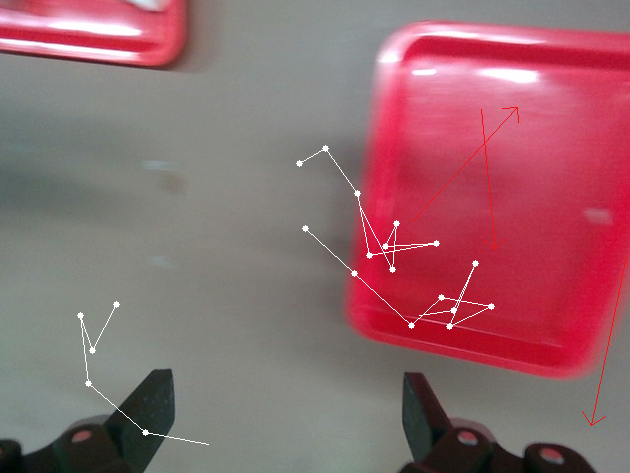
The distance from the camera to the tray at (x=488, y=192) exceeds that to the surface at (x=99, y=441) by 293 millimeters.
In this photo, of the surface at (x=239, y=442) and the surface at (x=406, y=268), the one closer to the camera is the surface at (x=406, y=268).
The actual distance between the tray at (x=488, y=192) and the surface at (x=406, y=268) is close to 119 millimeters.
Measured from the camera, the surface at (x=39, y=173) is 538 millimeters away.
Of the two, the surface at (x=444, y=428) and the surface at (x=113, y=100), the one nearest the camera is the surface at (x=444, y=428).
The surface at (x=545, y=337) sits 431 millimeters from the camera.
